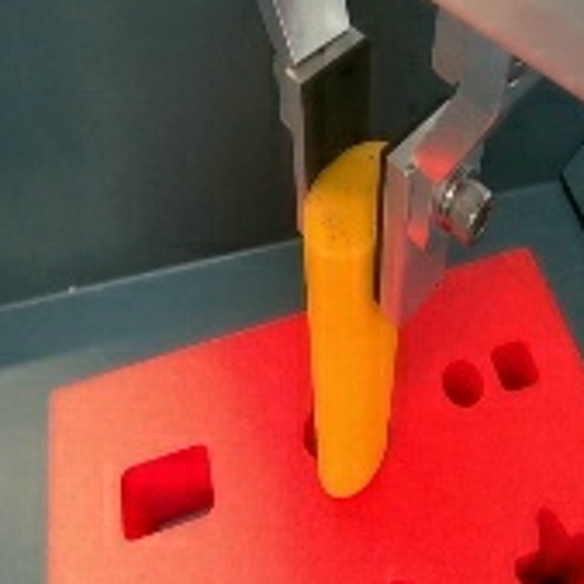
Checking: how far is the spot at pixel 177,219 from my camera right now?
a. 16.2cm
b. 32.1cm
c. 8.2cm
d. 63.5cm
b.

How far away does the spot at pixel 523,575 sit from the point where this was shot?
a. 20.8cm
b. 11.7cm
a.

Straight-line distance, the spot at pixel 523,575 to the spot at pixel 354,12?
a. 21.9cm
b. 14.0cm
a.

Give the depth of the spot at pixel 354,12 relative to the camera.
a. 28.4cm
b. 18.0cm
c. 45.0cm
a.

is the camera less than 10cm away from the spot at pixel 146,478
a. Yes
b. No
b.

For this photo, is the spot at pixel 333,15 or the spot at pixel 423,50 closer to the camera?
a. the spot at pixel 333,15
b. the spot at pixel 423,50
a.

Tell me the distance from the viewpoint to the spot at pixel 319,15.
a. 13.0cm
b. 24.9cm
a.

